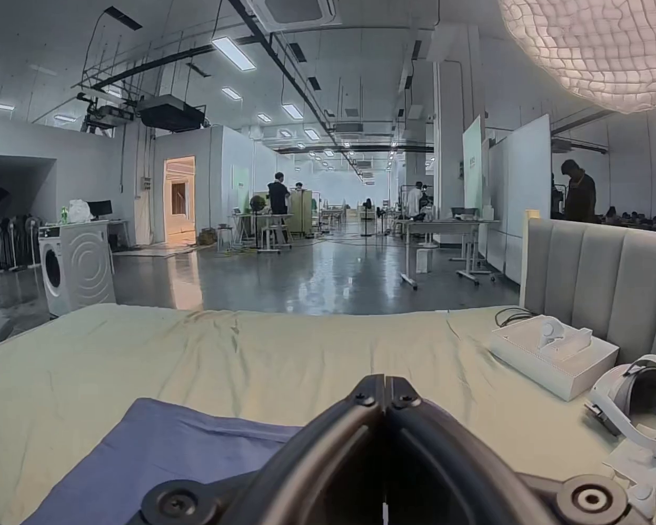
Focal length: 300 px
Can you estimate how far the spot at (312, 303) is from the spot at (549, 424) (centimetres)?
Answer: Roughly 251.7 cm.
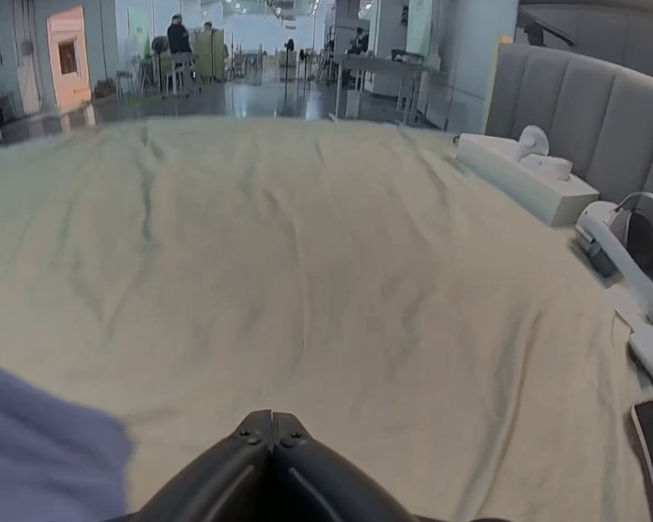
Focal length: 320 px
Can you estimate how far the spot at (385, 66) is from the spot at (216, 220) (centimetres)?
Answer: Roughly 320.1 cm.
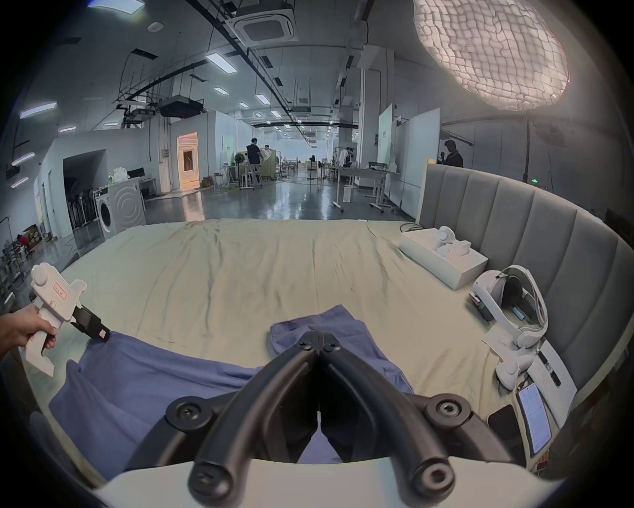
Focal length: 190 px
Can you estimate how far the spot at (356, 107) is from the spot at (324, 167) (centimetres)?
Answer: Roughly 278.1 cm.
